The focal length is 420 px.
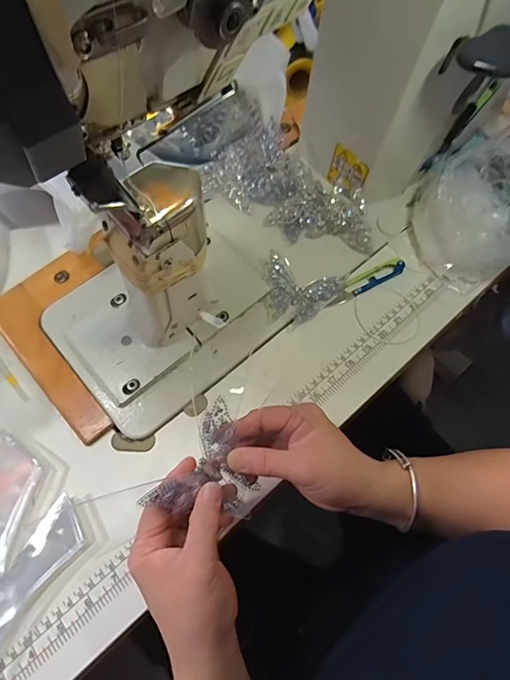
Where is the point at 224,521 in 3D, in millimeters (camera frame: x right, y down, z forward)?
(-23, 138, 321)

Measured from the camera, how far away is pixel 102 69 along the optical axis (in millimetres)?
169

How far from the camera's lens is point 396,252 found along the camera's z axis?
0.49 metres

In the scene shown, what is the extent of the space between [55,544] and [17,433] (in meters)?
0.11

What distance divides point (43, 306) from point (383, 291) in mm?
368

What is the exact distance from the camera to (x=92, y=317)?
0.44m

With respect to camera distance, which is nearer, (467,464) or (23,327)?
(467,464)

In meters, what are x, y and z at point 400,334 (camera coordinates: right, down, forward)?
(0.152, -0.006, 0.439)

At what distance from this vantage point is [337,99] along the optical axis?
431mm

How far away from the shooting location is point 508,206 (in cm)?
48.2

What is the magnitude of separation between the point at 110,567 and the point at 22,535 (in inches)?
3.21

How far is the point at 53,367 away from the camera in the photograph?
0.42 meters

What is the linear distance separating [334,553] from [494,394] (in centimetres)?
85.5

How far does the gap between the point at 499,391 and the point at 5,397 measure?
1214 millimetres

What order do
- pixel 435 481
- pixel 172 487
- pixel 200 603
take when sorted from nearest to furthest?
pixel 200 603
pixel 172 487
pixel 435 481

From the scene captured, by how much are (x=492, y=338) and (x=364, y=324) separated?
0.80 m

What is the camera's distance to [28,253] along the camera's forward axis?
0.52 meters

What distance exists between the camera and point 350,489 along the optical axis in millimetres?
310

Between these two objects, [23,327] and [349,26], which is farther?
[23,327]

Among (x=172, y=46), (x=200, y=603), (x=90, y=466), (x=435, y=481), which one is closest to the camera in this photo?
(x=172, y=46)

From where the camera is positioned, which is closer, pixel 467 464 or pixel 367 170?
pixel 467 464

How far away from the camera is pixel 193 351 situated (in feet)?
1.41

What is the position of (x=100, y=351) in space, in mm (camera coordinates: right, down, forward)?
(-154, 12, 421)
